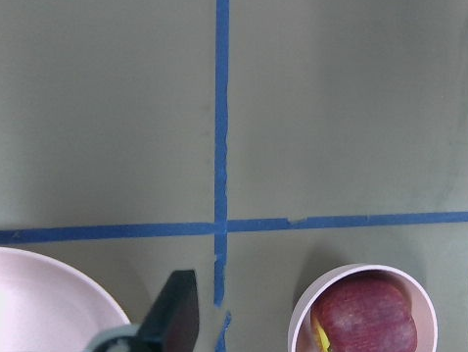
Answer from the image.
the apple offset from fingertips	right: 31 mm; down: 106 mm; forward: 153 mm
